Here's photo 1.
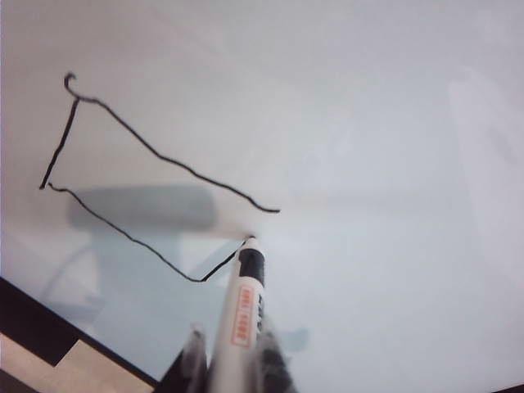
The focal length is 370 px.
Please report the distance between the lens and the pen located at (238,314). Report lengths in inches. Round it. Maybe 4 in.
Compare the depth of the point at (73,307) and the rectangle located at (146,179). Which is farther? Probably the point at (73,307).
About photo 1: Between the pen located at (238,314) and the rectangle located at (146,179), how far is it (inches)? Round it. Best guess: 5 in.
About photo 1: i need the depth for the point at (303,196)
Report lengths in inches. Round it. Maybe 7 in.
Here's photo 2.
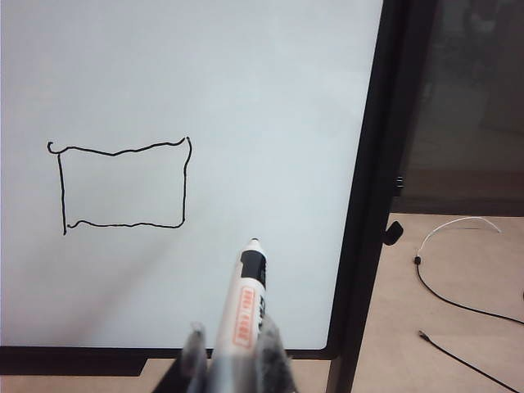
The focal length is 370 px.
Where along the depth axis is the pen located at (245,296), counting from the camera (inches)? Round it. It's roughly 5 in from the lens.
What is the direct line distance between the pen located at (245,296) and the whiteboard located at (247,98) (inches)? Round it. roughly 9 in
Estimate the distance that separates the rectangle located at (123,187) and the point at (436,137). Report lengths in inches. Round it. Just about 75 in.
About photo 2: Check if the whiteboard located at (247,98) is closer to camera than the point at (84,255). yep
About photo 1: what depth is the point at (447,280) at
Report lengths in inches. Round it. Approximately 7 in.
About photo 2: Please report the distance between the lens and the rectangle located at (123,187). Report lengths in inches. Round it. That's 14 in.
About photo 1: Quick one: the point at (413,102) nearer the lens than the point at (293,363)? yep
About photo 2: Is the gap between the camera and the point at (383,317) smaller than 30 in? nope
